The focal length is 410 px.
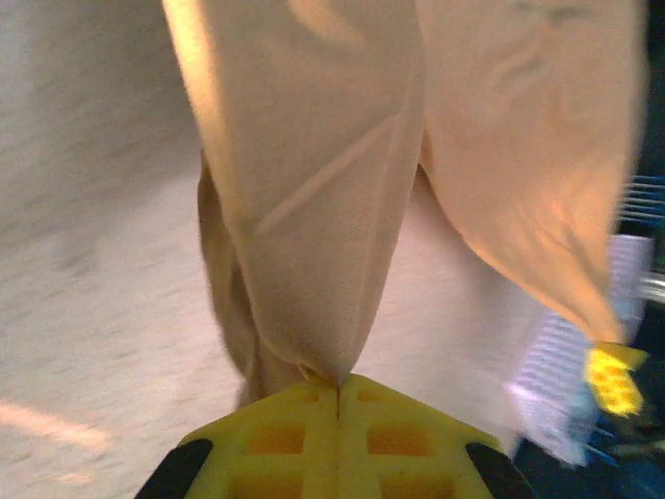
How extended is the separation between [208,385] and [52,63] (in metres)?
0.172

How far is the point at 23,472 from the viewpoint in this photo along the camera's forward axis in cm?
17.5

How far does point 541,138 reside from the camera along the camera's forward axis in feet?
1.164

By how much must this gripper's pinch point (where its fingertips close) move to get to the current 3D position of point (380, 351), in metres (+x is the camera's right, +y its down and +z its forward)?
(0.040, 0.054, 0.252)

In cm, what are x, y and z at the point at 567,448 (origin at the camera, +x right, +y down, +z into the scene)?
(36.1, 30.6, 61.3)

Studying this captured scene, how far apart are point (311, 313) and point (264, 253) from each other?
0.027 meters

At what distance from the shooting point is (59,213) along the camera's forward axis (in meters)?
0.162

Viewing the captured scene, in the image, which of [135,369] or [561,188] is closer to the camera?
[135,369]

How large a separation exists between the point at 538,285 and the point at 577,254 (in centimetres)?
4.9

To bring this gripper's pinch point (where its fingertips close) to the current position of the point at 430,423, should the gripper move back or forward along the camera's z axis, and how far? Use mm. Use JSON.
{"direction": "back", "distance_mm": 24}

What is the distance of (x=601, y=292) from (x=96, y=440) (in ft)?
1.399

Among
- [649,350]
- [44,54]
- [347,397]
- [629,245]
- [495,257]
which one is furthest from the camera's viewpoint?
[649,350]

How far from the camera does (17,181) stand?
151 mm

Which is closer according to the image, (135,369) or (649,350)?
(135,369)

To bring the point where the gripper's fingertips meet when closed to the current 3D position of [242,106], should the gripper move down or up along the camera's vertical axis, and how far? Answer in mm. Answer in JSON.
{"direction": "up", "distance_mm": 83}

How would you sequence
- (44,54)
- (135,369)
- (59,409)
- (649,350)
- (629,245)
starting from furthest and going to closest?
(649,350) > (629,245) > (135,369) > (59,409) > (44,54)

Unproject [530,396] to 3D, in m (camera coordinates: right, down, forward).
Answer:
(0.280, 0.208, 0.567)

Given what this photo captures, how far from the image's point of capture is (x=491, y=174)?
0.325 metres

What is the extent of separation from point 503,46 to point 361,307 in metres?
0.276

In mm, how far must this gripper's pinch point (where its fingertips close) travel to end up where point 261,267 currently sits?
53

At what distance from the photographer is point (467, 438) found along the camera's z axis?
0.065 metres

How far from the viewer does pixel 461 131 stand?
293 millimetres

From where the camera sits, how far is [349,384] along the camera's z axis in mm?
84

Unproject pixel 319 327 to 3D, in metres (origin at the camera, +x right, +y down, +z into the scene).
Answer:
(-0.004, 0.023, 0.117)

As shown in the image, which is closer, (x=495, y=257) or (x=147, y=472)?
(x=147, y=472)

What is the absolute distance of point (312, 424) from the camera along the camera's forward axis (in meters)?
0.070

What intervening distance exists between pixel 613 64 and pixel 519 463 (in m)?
0.669
